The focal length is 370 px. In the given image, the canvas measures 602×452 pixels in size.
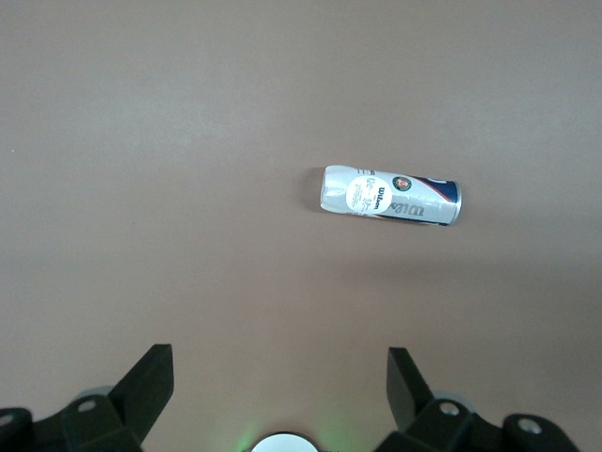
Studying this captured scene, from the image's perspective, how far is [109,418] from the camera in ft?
0.324

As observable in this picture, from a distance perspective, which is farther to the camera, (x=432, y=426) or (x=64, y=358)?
(x=64, y=358)

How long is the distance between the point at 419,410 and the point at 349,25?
1.981ft

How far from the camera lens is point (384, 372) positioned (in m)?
0.691

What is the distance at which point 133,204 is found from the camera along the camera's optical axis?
2.070 feet

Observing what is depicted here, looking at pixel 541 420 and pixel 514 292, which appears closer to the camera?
pixel 541 420

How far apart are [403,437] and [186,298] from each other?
0.628 meters

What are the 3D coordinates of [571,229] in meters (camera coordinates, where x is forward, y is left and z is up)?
(0.641, -0.475, 0.001)

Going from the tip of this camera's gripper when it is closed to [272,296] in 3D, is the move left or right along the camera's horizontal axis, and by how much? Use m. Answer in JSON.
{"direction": "left", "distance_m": 0.047}

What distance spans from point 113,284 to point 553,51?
84.8cm

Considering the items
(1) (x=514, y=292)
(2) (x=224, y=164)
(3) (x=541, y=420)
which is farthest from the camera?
(1) (x=514, y=292)

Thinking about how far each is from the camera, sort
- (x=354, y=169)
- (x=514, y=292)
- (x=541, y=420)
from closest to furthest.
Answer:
(x=541, y=420)
(x=354, y=169)
(x=514, y=292)

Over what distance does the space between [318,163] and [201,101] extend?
21.8 centimetres

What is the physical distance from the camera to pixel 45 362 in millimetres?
685

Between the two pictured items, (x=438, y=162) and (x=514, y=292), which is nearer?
(x=438, y=162)

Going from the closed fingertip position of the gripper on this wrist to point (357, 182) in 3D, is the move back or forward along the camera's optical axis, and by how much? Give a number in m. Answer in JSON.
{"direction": "forward", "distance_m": 0.391}

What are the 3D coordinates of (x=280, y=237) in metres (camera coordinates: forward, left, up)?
(0.643, 0.041, -0.014)

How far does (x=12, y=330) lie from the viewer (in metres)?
0.673

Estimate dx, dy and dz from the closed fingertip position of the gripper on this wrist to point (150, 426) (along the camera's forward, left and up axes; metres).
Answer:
(-0.037, 0.044, -0.007)

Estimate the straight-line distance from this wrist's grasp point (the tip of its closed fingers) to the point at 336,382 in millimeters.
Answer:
583

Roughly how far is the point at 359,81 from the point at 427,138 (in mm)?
148

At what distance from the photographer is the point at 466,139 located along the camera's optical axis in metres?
0.612

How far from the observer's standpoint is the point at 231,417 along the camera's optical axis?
2.324ft

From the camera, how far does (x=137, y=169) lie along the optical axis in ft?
2.033

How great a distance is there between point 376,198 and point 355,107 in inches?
6.39

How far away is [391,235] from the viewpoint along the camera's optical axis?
64.2cm

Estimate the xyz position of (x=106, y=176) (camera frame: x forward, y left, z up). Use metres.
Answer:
(0.622, 0.339, 0.092)
